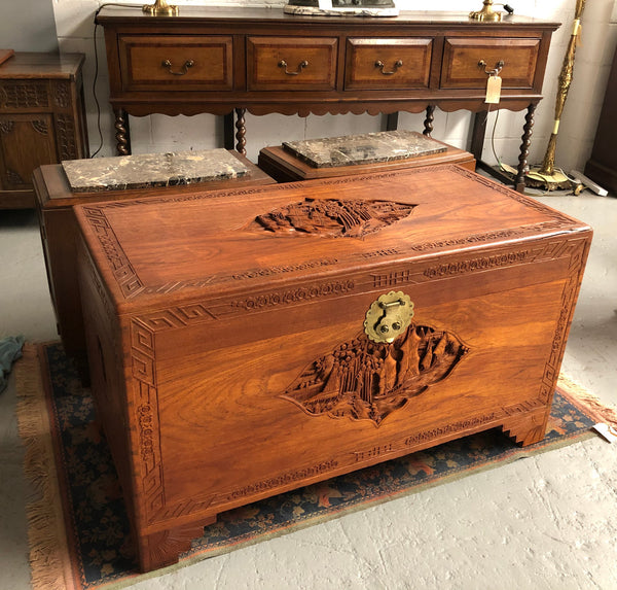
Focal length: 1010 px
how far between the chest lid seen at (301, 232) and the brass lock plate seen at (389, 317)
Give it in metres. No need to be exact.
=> 0.3 meters.
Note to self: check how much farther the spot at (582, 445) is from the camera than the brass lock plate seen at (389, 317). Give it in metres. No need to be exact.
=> 0.4 meters.
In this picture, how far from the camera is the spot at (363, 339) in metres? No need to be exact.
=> 2.1 meters.
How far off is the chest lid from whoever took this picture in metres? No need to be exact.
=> 2.1 meters.
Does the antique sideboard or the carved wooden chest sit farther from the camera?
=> The antique sideboard.
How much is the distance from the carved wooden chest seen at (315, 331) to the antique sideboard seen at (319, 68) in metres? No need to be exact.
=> 1.7 meters.
